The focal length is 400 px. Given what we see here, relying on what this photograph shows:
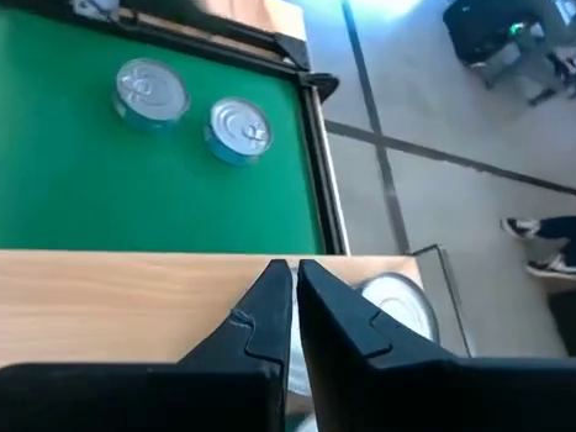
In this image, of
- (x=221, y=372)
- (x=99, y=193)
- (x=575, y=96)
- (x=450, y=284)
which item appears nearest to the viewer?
(x=221, y=372)

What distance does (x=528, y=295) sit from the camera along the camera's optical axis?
222.7 centimetres

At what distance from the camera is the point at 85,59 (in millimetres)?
463

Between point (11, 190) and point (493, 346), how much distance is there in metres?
2.089

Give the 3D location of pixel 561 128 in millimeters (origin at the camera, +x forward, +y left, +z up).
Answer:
(3389, -2232, 711)

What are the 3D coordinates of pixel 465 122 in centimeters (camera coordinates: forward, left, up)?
(263.4, -113.4, 59.8)

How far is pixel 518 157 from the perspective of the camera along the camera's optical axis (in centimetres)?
281.3

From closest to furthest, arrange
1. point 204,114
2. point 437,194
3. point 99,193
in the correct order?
point 99,193
point 204,114
point 437,194

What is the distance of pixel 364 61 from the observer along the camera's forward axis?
2.337 m

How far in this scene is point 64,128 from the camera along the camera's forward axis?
419 millimetres

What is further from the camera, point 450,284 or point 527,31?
point 527,31

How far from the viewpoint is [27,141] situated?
1.293ft

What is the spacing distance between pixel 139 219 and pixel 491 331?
198.2cm

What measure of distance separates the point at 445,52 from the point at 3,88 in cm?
305.3

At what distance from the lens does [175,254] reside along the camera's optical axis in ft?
0.920

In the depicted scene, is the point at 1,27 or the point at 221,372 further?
the point at 1,27

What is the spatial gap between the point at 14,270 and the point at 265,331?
0.222m

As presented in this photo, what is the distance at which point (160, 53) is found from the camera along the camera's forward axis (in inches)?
20.67

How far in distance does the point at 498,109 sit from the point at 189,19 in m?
2.955

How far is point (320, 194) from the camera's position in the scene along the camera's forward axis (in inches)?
22.51

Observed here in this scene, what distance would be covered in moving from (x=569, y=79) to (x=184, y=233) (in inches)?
152.17

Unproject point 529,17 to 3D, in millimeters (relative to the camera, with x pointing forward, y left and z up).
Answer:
(2745, -1608, 1321)

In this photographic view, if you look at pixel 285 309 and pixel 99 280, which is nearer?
pixel 285 309
